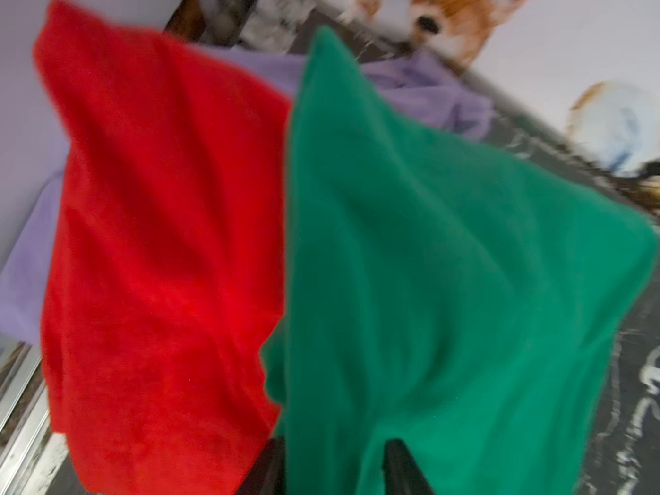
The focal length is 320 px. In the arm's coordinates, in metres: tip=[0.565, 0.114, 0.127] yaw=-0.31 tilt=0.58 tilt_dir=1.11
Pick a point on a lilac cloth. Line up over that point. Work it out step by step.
Lilac cloth: pixel (19, 274)
Going straight down, the gripper lands at: (323, 379)
Offset right in the picture ~ -0.165 m
Offset up in the picture ~ 0.060 m
Picture right, in the arm's axes = (cos(yaw), sin(yaw)) = (cos(-0.31), sin(-0.31)) = (0.952, -0.305)
Picture up, in the arm's axes = (-sin(yaw), cos(yaw)) = (0.305, 0.952)
Move = offset right * picture right + offset up * picture up = -0.165 * (0.952, -0.305) + 0.060 * (0.305, 0.952) = (-0.139, 0.107) m
New position = tip + move = (0.565, 0.114) + (-0.139, 0.107) = (0.426, 0.221) m
Length of the move = sqrt((-0.139)**2 + 0.107**2) = 0.175 m
Lined up to begin with (within 0.02 m)? 0.175 >= 0.02, so no
